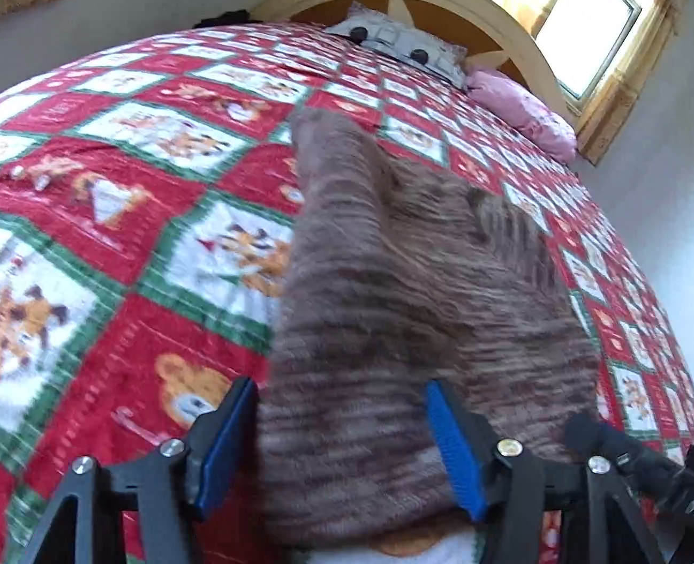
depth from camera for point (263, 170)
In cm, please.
22.2
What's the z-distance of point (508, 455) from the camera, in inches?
2.6
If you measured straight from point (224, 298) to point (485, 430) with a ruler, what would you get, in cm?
11.5
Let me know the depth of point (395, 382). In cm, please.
11.0
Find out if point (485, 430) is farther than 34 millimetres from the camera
Yes.
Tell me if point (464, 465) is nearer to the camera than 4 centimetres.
No.
